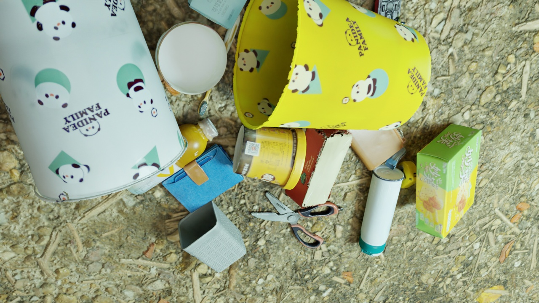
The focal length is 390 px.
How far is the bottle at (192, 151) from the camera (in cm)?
69.8
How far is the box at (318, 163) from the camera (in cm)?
77.3
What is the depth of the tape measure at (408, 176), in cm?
87.0
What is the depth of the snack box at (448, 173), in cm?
86.1
